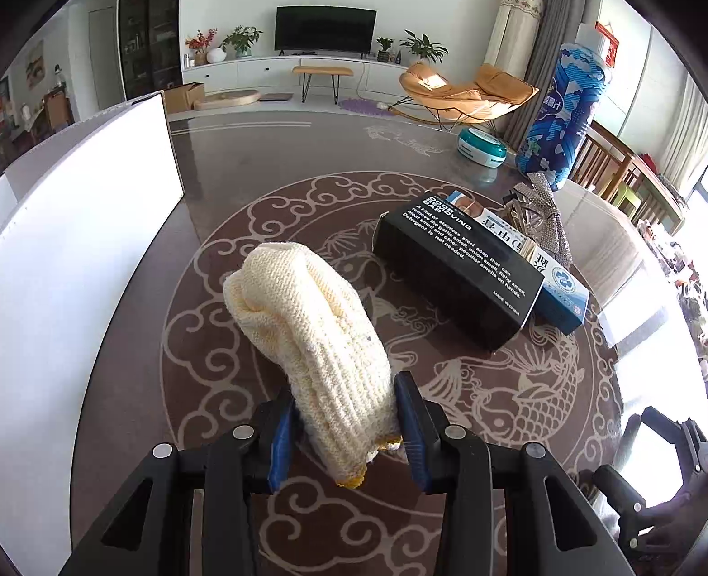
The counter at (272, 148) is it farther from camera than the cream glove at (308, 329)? yes
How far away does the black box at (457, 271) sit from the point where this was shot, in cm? approximately 14.2 cm
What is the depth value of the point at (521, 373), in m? approximately 0.148 m
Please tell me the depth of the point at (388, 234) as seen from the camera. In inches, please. approximately 6.5 in
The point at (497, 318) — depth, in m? approximately 0.135 m
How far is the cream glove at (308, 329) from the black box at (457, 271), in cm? approximately 8.8 cm
